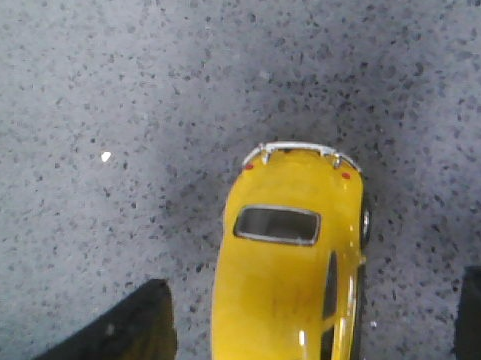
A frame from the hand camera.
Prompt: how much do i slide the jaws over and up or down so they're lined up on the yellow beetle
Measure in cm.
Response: 0.5 cm to the left; 0.6 cm up

